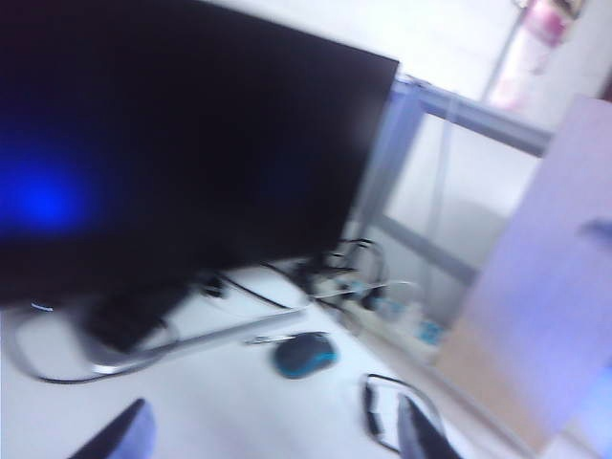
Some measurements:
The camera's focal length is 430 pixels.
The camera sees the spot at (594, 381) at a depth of 586 mm.
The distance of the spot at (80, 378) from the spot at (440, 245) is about 634 mm.
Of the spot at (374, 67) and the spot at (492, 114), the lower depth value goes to the spot at (374, 67).
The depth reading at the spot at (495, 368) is 683 mm.
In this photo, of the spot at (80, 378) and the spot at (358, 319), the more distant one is the spot at (358, 319).
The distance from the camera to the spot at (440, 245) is 845 mm.
